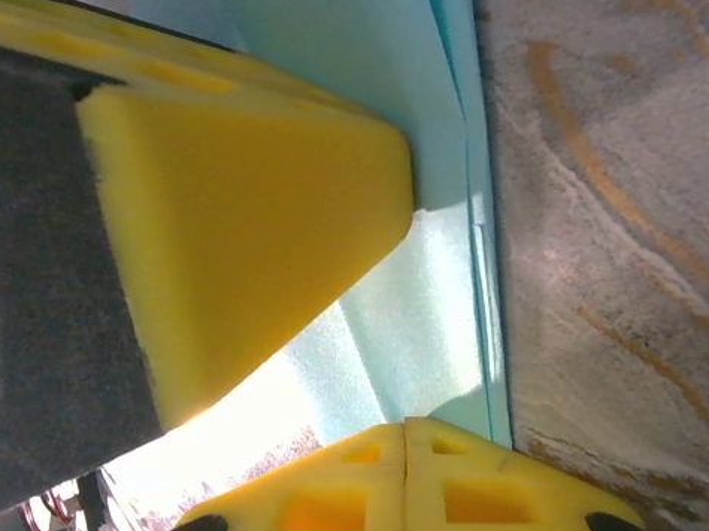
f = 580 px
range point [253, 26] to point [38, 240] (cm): 5.7
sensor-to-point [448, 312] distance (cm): 8.0
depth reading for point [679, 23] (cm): 4.8
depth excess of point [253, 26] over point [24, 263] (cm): 4.1
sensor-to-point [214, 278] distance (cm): 6.0
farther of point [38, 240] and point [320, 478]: point [320, 478]
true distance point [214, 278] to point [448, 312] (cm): 3.4
